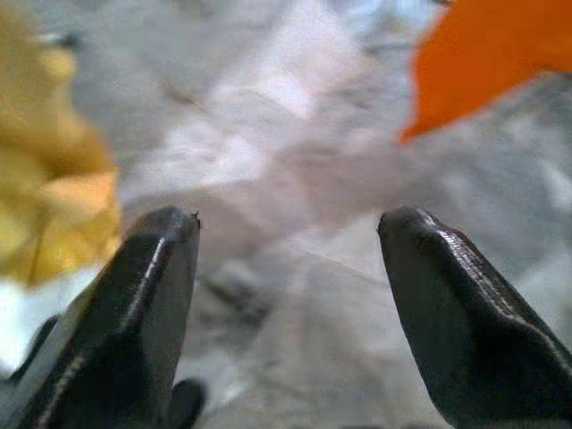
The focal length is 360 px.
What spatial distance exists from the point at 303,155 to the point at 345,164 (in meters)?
0.104

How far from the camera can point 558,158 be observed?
3.011 ft

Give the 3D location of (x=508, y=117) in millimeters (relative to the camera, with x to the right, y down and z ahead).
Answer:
(585, -246, 940)

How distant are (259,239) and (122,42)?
59.9 centimetres

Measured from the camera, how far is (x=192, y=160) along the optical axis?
83.4 centimetres

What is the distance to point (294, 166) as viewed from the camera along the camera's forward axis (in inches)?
33.60

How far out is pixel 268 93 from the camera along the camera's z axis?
0.892m

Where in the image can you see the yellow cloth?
[54,196]

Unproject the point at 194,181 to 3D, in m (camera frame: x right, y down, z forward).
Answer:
(-0.210, -0.066, 0.823)

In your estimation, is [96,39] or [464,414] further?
[96,39]

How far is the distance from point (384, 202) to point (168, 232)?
0.812 meters

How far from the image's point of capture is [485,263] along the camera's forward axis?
6.7cm

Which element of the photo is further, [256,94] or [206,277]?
[256,94]

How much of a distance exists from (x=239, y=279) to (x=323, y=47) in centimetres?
63.4

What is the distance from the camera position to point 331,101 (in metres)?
0.905

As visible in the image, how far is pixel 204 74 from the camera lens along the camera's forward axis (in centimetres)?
88.7

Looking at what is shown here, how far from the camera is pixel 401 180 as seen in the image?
0.863m

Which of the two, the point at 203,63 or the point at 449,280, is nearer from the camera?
the point at 449,280
